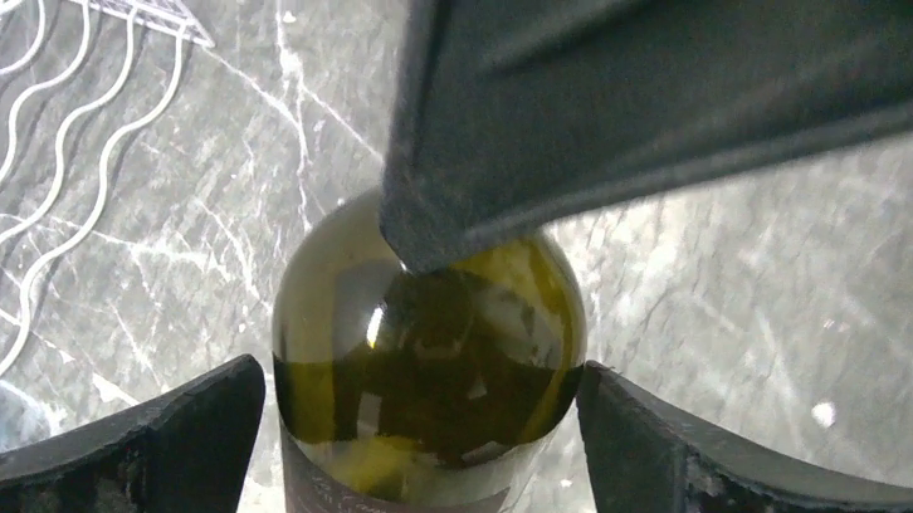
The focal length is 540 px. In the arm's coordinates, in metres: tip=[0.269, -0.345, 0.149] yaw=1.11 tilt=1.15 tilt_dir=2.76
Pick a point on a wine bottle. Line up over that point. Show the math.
Wine bottle: at (429, 361)
Going straight down, the gripper lands at: (419, 368)
Gap right in the picture: about 0.012 m
Gap up in the picture: about -0.005 m
Picture right, in the arm's axes = (cos(yaw), sin(yaw)) = (cos(1.11), sin(1.11)) = (0.445, 0.896)
Picture up, in the arm's axes = (-sin(yaw), cos(yaw)) = (-0.896, 0.445)
Move = gap right * picture right + gap up * picture up = 0.012 * (0.445, 0.896) + (-0.005) * (-0.896, 0.445) = (0.010, 0.009) m
Goal = tip + move = (0.269, -0.345) + (0.010, 0.009) = (0.279, -0.336) m
Length of the move = sqrt(0.010^2 + 0.009^2) = 0.013 m
Already lined up (within 0.02 m)? 0.013 < 0.02, so yes
